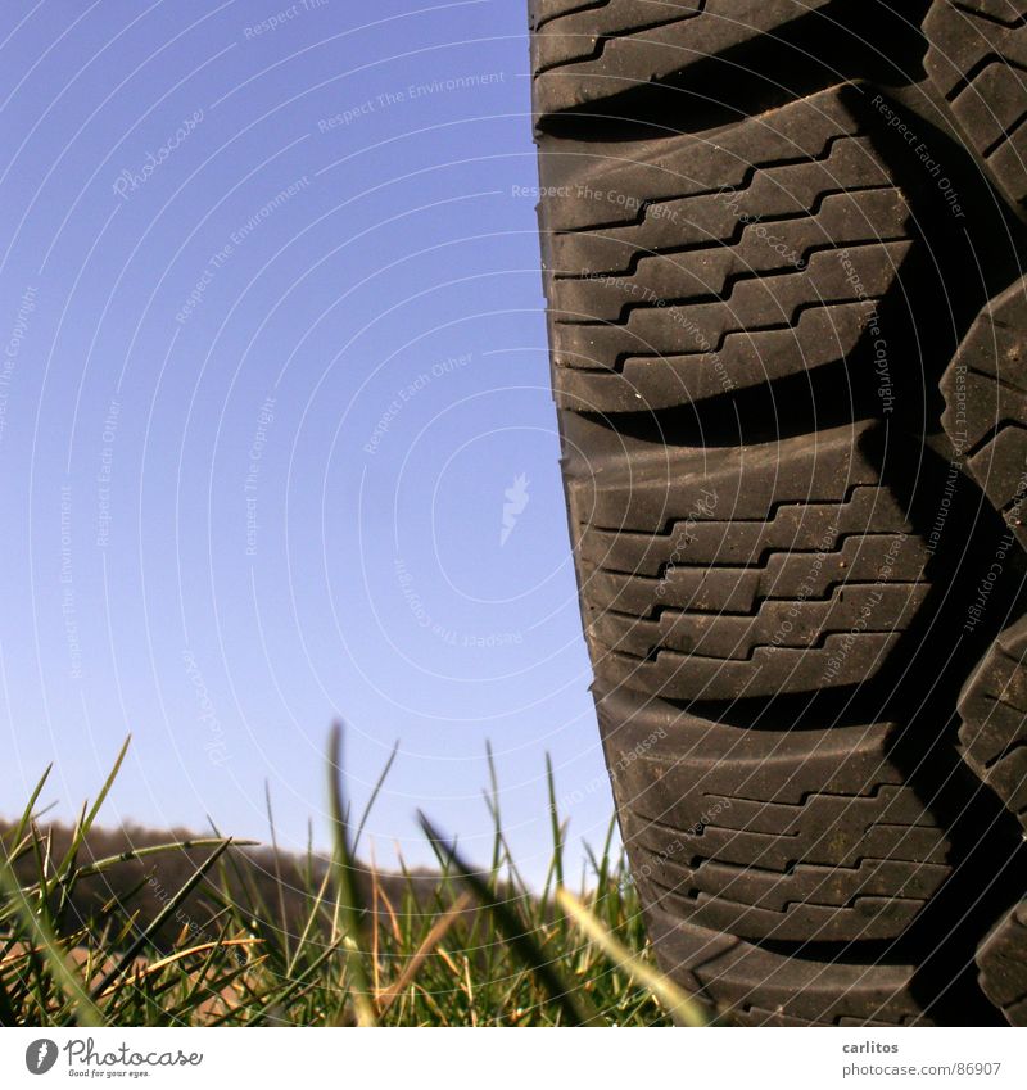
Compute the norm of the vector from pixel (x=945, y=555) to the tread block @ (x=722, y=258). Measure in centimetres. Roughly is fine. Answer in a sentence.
The estimated distance from the tread block @ (x=722, y=258) to pixel (x=945, y=555) is 5 centimeters.

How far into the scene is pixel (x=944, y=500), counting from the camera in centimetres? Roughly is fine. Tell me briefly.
Measured from the camera, pixel (x=944, y=500) is 25 centimeters away.

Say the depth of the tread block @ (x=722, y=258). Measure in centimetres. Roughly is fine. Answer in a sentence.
The distance between the camera and the tread block @ (x=722, y=258) comes out to 25 centimeters.

